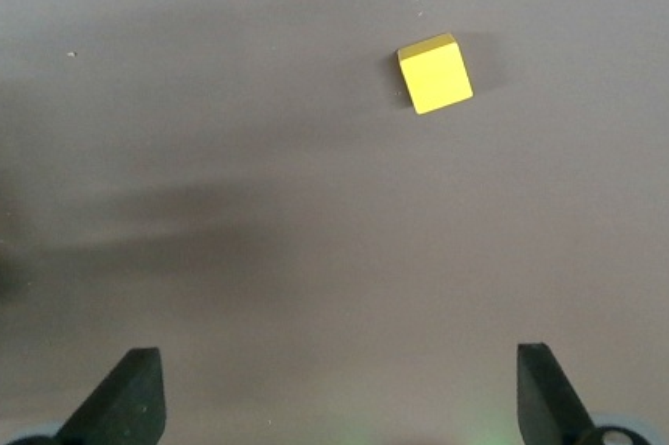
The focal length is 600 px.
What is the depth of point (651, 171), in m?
0.576
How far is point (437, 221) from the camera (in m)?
0.594
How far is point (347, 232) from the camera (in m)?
0.598
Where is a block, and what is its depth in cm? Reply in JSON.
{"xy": [436, 73], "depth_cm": 50.2}
